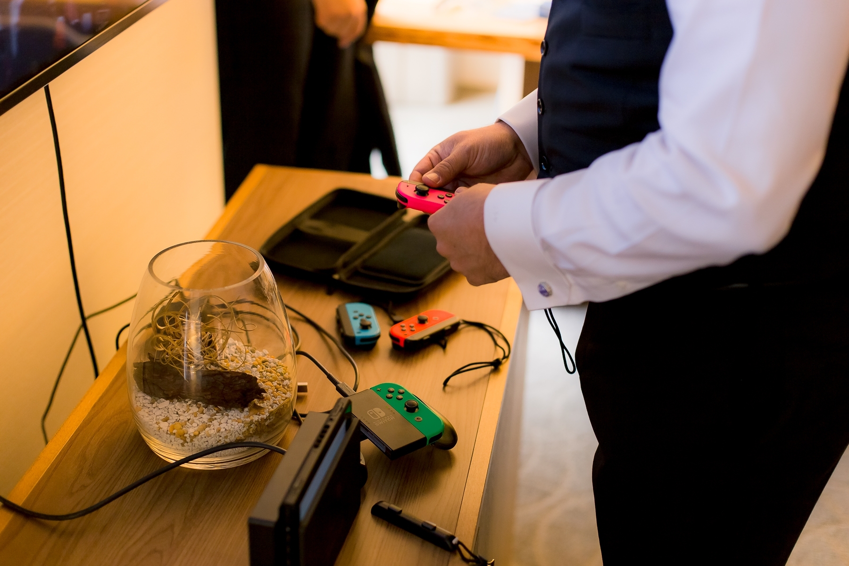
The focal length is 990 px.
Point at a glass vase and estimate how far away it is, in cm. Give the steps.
Pixel: (210, 354)
Edges: (206, 240), (213, 468)
Apparent size = sqrt((213 - 206)**2 + (468 - 240)**2) = 228 px
Real size ~ 22.9 cm
Distance from the camera = focal length * real size / apparent size = 990 * 22.9 / 228 = 99.4 cm
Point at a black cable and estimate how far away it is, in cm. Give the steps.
Pixel: (67, 230)
Edges: (44, 85), (95, 378)
Apparent size = sqrt((95 - 44)**2 + (378 - 85)**2) = 297 px
Real size ~ 38.6 cm
Distance from the camera = focal length * real size / apparent size = 990 * 38.6 / 297 = 128.7 cm
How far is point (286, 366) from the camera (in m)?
1.05
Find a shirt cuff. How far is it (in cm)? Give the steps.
Pixel: (524, 245)
Edges: (500, 184), (547, 306)
Apparent size = sqrt((547 - 500)**2 + (306 - 184)**2) = 131 px
Real size ~ 12.4 cm
Distance from the camera = focal length * real size / apparent size = 990 * 12.4 / 131 = 93.7 cm
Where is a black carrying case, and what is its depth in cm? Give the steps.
Pixel: (358, 246)
Edges: (271, 236), (446, 260)
Apparent size = sqrt((446 - 271)**2 + (260 - 236)**2) = 177 px
Real size ~ 24.8 cm
Distance from the camera = focal length * real size / apparent size = 990 * 24.8 / 177 = 138.7 cm
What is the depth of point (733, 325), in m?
0.97
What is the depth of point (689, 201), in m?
0.82
